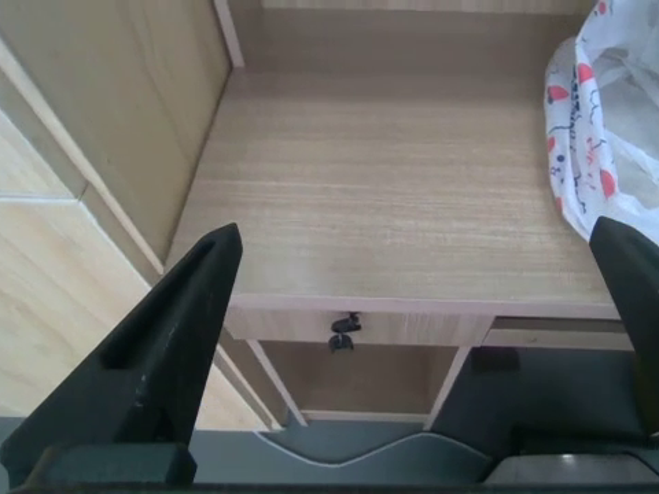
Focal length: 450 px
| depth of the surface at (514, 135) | 49cm |
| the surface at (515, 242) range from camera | 41cm |
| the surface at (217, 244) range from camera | 12cm |
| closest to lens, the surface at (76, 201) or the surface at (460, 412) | the surface at (76, 201) |
